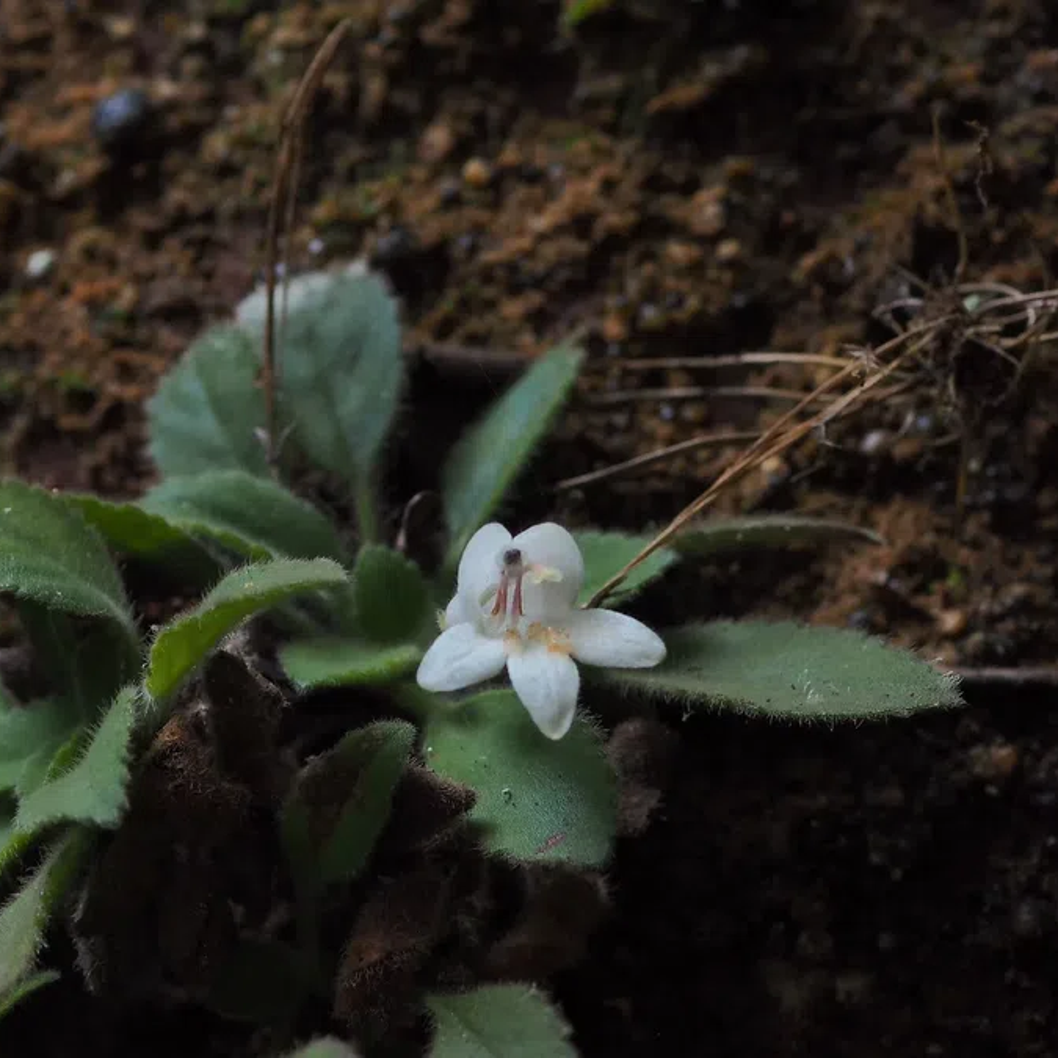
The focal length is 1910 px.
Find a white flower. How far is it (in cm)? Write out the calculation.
Location: (530, 624)
Opposite edges: (455, 593), (660, 663)
Size in pixels = √((660 − 455)² + (663 − 593)²) = 217 px
True size ≈ 1.4 cm
Distance from the camera = focal length × true size ÷ size in pixels = 1910 × 1.4 ÷ 217 = 12.3 cm
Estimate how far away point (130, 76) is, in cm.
18.2
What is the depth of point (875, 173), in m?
0.158
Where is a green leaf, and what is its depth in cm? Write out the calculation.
Location: (789, 671)
Opposite edges: (594, 671), (958, 690)
Size in pixels = √((958 − 594)² + (690 − 671)²) = 364 px
True size ≈ 2.4 cm
Distance from the camera = focal length × true size ÷ size in pixels = 1910 × 2.4 ÷ 364 = 12.6 cm
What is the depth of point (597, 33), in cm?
16.8
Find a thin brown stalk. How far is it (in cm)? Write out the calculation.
Location: (287, 215)
Opposite edges: (271, 471), (336, 24)
Size in pixels = √((336 − 271)² + (471 − 24)²) = 452 px
True size ≈ 3.6 cm
Distance from the camera = focal length × true size ÷ size in pixels = 1910 × 3.6 ÷ 452 = 15.2 cm
